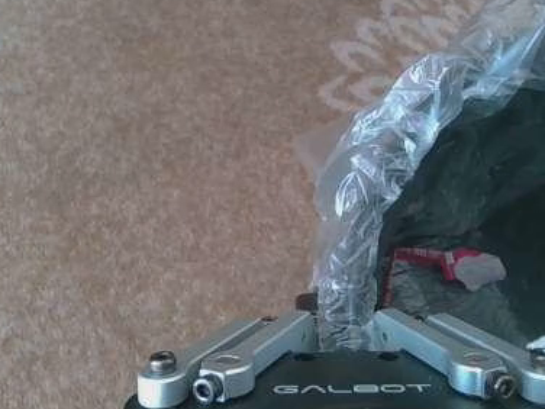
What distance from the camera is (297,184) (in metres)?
0.501

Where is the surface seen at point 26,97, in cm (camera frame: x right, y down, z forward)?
(-21.4, -9.3, 50.4)

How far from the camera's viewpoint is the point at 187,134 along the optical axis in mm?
508

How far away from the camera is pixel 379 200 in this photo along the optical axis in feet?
0.502

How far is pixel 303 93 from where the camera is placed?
1.775ft

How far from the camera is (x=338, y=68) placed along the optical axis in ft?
1.833

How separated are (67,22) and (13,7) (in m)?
0.052

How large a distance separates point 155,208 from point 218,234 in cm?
5.6

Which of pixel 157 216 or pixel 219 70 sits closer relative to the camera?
pixel 157 216

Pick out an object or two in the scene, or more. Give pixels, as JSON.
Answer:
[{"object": "red cap", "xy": [425, 261]}]

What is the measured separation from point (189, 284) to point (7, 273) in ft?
0.441

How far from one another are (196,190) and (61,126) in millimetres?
130

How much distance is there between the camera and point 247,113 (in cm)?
52.4

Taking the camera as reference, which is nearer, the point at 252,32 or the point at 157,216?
the point at 157,216

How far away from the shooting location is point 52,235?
17.96 inches

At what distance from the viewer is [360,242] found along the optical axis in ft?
0.507

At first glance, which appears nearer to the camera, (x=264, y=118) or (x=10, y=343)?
(x=10, y=343)

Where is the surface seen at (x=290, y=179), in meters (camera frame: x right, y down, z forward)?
(0.016, -0.023, 0.502)
